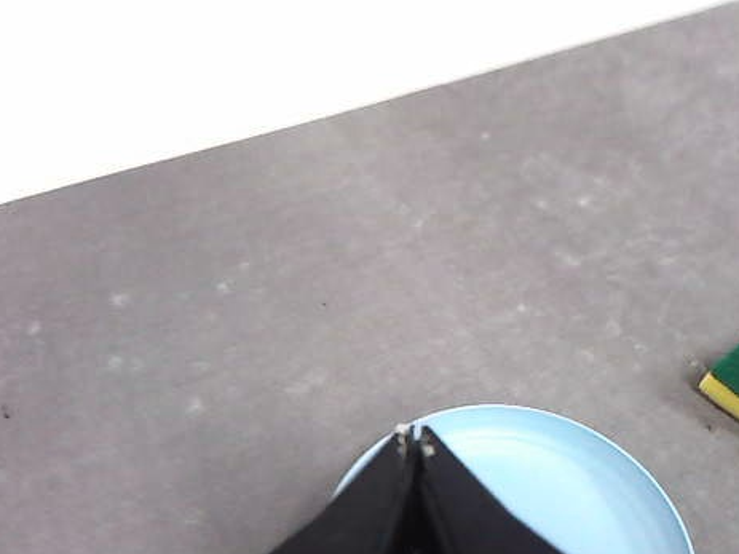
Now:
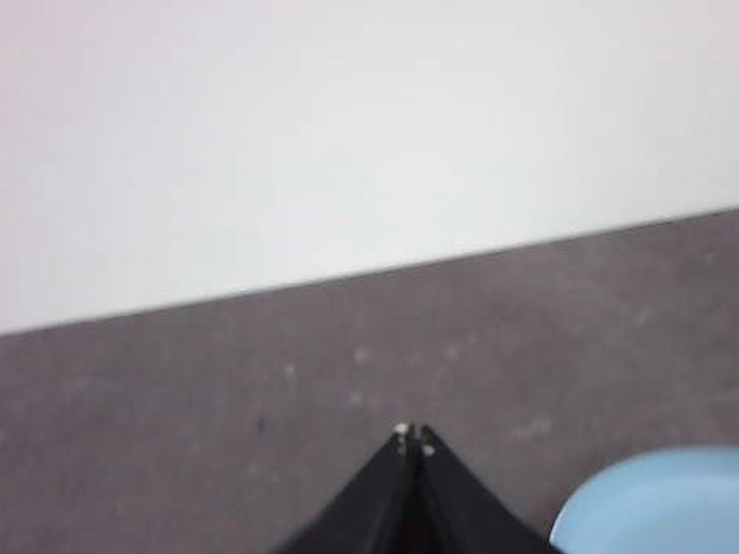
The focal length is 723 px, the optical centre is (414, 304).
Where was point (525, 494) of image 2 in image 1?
[302, 470]
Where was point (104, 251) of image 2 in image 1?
out of view
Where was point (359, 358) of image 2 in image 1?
[117, 304]
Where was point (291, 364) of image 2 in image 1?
[35, 320]
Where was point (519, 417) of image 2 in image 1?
[294, 369]
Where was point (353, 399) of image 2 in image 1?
[113, 364]
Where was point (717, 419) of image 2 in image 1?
[483, 350]
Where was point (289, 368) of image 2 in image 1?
[33, 325]
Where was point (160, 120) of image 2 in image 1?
out of view
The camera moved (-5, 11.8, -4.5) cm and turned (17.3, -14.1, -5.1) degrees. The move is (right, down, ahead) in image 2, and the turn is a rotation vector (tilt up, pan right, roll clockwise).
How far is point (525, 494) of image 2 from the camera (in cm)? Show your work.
In image 1: (302, 470)
Lens distortion: small
With the camera's turn undone = (302, 470) rotated by (-17.3, 14.1, 5.1) degrees = (453, 718)
Disparity in y = 718 - 494 = 224 px
Pixels from centre = 718 - 304 = 414 px
Depth = (focal length * move down - pixels from centre * move ahead) / disparity = (723 * 11.8 - 414 * (-4.5)) / 224 = (8531.4 - (-1863)) / 224 = 10394.4 / 224 = 46.4 cm
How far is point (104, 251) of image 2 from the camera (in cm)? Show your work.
In image 1: out of view, so can't triangulate
Depth: about 74.7 cm
